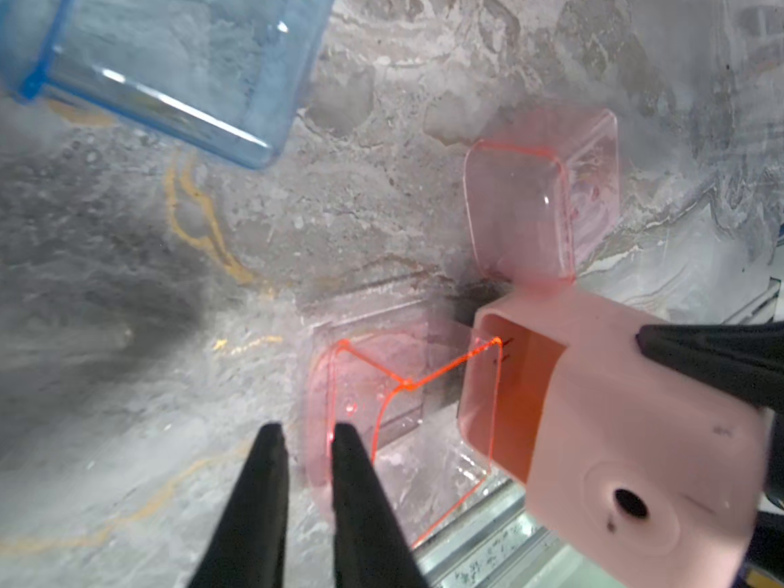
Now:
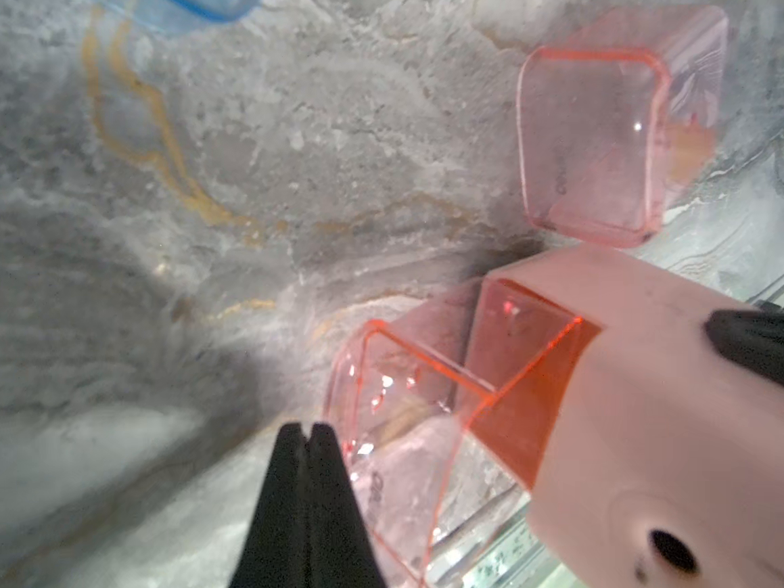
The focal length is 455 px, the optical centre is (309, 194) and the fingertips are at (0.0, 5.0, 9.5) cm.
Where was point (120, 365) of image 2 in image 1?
[178, 383]
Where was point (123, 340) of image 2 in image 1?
[181, 365]
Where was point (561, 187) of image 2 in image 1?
[500, 245]
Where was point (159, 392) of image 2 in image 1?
[202, 404]
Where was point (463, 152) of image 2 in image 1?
[422, 222]
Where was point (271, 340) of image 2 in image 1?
[281, 367]
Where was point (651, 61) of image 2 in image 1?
[552, 156]
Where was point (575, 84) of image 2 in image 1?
[504, 169]
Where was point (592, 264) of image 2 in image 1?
[543, 301]
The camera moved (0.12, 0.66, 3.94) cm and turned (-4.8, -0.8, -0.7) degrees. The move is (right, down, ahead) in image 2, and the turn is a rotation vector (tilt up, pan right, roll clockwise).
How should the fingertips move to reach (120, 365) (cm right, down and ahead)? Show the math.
Match in image 1: (178, 383)
Lens distortion: small
With the camera's turn undone = (178, 383) rotated by (4.8, 0.8, 0.7) degrees = (187, 338)
Disparity in x = 187 - 120 = 67 px
Pixels from centre = 187 - 309 = -122 px
Depth = (focal length * move right - pixels from centre * move ahead) / disparity = (455 * 0.12 - (-122) * 3.94) / 67 = (54.6 - (-480.68)) / 67 = 535.28 / 67 = 8.0 cm
Right of the camera ~ -3.3 cm
Down from the camera ~ 2.8 cm
From the fingertips = (right, down, depth) - fingertips = (-3.3, 2.8, 8.0) - (0.0, 5.0, 9.5) = (-3.3, -2.2, -1.5) cm
If I closed now, would that point be between the fingertips? no
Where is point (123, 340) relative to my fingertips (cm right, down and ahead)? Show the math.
Match in image 1: (181, 365)
Lens distortion: small
With the camera's turn undone = (181, 365) rotated by (4.8, 0.8, 0.7) degrees = (189, 321)
Disparity in x = 189 - 123 = 66 px
Pixels from centre = 189 - 309 = -120 px
Depth = (focal length * move right - pixels from centre * move ahead) / disparity = (455 * 0.12 - (-120) * 3.94) / 66 = (54.6 - (-472.8)) / 66 = 527.4 / 66 = 8.0 cm
Right of the camera ~ -3.3 cm
Down from the camera ~ 2.4 cm
From the fingertips = (right, down, depth) - fingertips = (-3.3, 2.4, 8.0) - (0.0, 5.0, 9.5) = (-3.3, -2.6, -1.5) cm
If I closed now, would that point be between the fingertips? no
